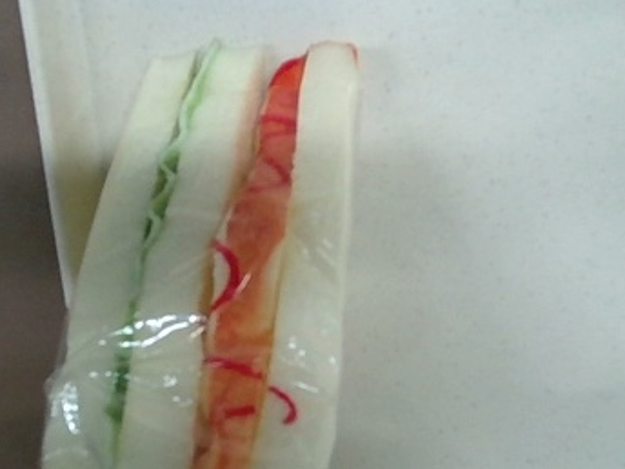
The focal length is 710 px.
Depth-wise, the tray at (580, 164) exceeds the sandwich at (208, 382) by 6.2cm.
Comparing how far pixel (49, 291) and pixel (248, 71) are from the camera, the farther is pixel (49, 291).
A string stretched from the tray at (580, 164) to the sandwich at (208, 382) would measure 11.0cm.
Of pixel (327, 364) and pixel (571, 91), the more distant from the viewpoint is pixel (571, 91).
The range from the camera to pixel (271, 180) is 13.6cm.
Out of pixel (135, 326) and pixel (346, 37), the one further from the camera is pixel (346, 37).
